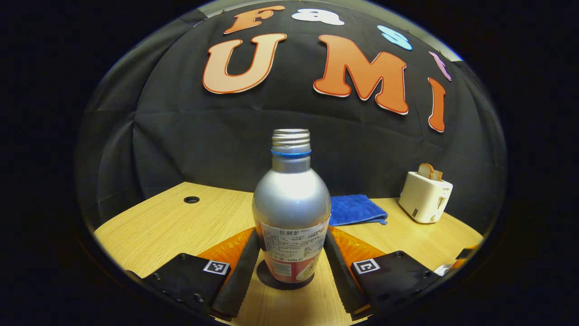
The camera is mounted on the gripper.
- pixel <375, 207> or pixel <277, 271> in front: Pixel <277, 271>
- pixel <288, 134> camera range: 90 mm
- pixel <325, 142> distance to camera: 409 mm
- pixel <282, 127> depth: 397 mm
- pixel <380, 172> range from camera: 457 mm
- depth of pixel <239, 159>: 433 mm
